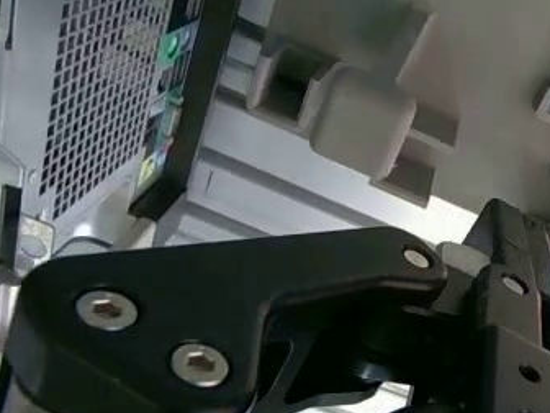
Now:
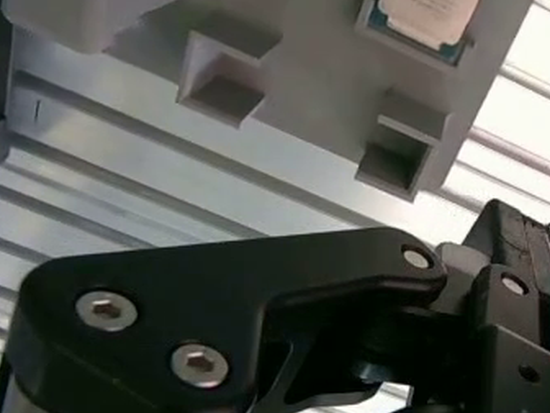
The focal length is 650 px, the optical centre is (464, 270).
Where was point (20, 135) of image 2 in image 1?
[192, 203]
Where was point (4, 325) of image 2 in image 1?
hidden
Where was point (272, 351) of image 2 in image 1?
on the gripper
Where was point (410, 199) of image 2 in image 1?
out of view
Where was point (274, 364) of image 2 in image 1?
on the gripper
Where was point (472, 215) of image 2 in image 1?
out of view
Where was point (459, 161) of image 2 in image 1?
out of view
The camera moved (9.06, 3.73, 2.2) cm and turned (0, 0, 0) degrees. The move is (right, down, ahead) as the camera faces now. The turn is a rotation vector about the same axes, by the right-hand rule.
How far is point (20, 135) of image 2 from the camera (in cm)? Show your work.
Match in image 1: (192, 203)
Lens distortion: too large to triangulate
Estimated depth ≈ 37.3 cm
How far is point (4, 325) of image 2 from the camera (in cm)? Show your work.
Match in image 1: hidden, so can't triangulate
Estimated depth ≈ 44.6 cm
